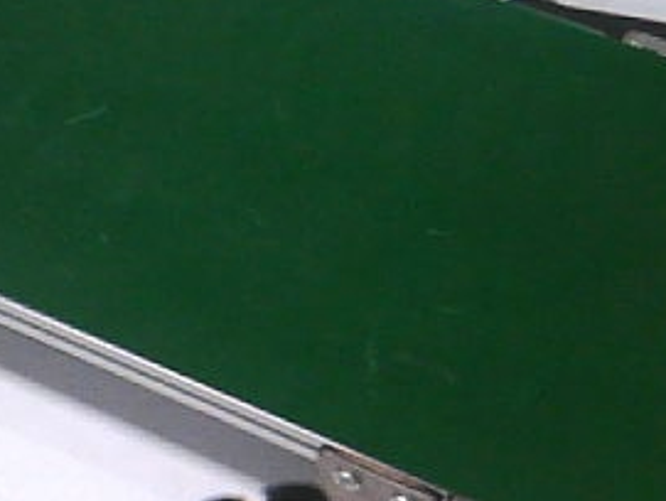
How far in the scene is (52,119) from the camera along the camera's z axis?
13.42 inches

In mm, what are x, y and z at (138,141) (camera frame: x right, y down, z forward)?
(-55, -31, 339)

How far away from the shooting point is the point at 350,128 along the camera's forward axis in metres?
0.343

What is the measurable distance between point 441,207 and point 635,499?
0.092 m

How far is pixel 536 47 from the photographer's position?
0.357 meters

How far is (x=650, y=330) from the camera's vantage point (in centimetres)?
32.1

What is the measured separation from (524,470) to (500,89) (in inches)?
4.40

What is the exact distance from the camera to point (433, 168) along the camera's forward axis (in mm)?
339

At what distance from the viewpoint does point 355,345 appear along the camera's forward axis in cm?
31.6

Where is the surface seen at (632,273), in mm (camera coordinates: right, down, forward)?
(80, 6, 328)

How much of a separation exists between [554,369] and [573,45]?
0.330 feet

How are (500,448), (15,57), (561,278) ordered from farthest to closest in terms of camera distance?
(15,57) > (561,278) > (500,448)

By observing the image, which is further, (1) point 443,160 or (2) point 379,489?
(1) point 443,160

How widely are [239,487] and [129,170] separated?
107mm

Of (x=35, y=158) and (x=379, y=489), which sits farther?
(x=35, y=158)

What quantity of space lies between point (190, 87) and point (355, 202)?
0.060m

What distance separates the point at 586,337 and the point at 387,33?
0.352ft

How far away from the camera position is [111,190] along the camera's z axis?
0.332 m

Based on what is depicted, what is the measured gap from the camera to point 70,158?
33.6cm

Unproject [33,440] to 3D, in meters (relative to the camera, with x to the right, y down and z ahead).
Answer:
(-0.095, 0.060, 0.375)

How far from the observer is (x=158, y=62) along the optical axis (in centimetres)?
35.0

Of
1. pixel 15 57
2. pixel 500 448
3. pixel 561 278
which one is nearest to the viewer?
pixel 500 448

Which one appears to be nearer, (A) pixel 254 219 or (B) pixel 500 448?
(B) pixel 500 448
